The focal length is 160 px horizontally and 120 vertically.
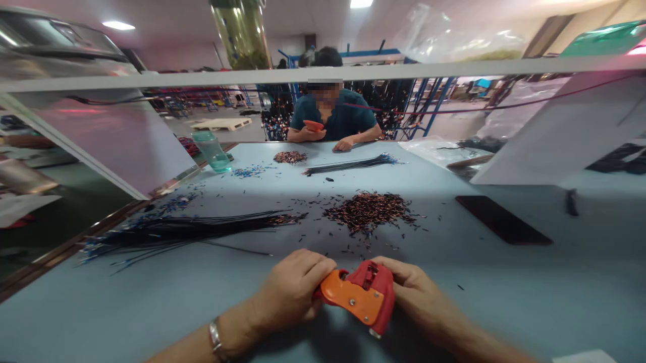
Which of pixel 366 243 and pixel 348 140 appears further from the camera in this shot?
pixel 348 140

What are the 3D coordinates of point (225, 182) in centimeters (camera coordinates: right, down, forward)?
(-30.8, -0.3, 54.5)

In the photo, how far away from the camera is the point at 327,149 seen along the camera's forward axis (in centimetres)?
77.5

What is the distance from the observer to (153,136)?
1.519ft

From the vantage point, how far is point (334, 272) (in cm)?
20.4

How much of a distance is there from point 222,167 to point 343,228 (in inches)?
21.93

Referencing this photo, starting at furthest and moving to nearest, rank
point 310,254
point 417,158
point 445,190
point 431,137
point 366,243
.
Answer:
point 431,137, point 417,158, point 445,190, point 366,243, point 310,254

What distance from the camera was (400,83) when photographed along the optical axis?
1.675 m

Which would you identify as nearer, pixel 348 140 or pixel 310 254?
pixel 310 254

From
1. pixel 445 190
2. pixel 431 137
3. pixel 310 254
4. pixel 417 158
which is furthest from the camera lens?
pixel 431 137

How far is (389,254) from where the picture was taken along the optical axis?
298mm

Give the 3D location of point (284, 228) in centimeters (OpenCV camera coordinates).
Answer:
(-6.9, 13.6, 35.6)

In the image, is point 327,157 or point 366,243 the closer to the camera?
point 366,243

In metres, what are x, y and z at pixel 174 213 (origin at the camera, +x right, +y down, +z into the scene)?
(-0.373, 0.107, 0.419)

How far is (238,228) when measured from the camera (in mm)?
362

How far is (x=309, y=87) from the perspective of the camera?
2.608 feet

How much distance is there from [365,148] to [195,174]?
2.452 ft

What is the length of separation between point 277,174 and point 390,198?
0.383m

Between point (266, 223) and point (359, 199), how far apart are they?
253mm

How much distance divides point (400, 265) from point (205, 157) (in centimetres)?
66.5

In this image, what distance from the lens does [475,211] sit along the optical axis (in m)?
0.387

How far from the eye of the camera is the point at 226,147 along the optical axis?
2.842 ft

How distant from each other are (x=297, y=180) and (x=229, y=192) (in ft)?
0.707
